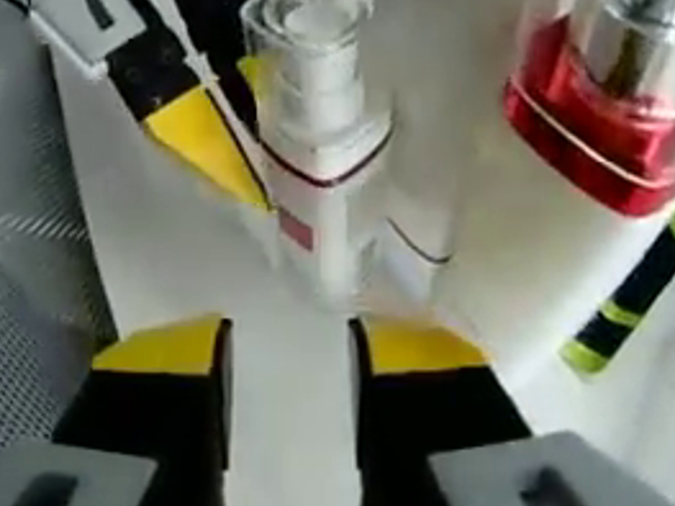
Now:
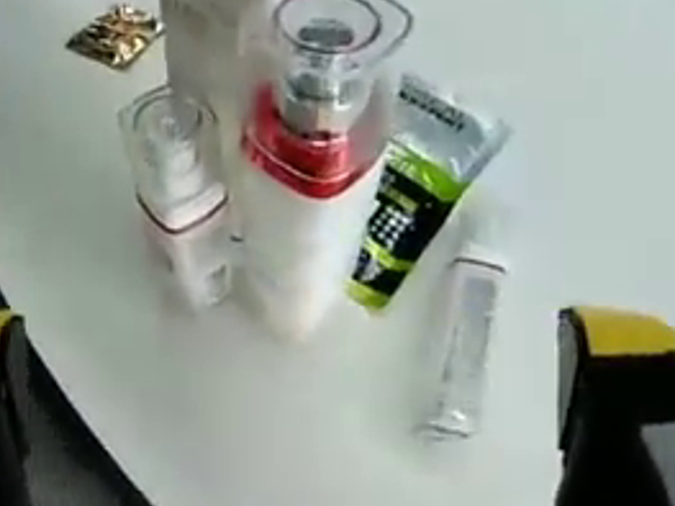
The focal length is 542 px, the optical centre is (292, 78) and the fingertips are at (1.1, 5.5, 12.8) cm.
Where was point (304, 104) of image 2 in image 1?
[635, 28]
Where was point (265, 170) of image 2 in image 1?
[529, 142]
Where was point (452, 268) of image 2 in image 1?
out of view
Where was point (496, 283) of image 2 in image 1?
out of view
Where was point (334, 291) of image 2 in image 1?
[563, 338]
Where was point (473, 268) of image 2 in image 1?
out of view
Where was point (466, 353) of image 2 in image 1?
out of view
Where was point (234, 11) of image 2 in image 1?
out of view
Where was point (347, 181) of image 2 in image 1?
out of view
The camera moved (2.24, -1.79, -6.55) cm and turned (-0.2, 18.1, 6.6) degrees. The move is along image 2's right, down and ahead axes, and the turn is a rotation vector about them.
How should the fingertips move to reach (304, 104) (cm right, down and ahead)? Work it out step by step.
Match in image 1: (635, 28)
Lens distortion: too large to triangulate
Depth by eye ≈ 14.3 cm
Right of the camera = (x - centre x) * depth / focal length = (304 - 292) * 14.3 / 542 = 0.3 cm
Down from the camera = (y - centre y) * depth / focal length = (104 - 78) * 14.3 / 542 = 0.7 cm
From the fingertips = (right, down, depth) - fingertips = (0.3, 0.7, 14.3) - (1.1, 5.5, 12.8) = (-0.8, -4.8, 1.5) cm
Between the fingers? no
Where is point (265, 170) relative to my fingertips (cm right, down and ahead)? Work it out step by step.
Match in image 1: (529, 142)
Lens distortion: too large to triangulate
Depth by eye ≈ 15.6 cm
Right of the camera = (x - centre x) * depth / focal length = (265 - 292) * 15.6 / 542 = -0.8 cm
Down from the camera = (y - centre y) * depth / focal length = (170 - 78) * 15.6 / 542 = 2.6 cm
From the fingertips = (right, down, depth) - fingertips = (-0.8, 2.6, 15.6) - (1.1, 5.5, 12.8) = (-1.9, -2.9, 2.8) cm
Between the fingers? no
